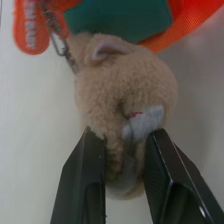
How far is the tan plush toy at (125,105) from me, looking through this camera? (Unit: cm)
Around 7.4 cm.
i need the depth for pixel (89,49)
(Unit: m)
Around 0.081 m.
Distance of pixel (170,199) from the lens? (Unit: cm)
Around 6.3 cm.
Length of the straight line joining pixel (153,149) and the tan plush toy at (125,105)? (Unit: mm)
Around 20 mm.
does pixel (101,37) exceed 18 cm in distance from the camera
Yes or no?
No.
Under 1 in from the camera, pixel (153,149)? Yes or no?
No.
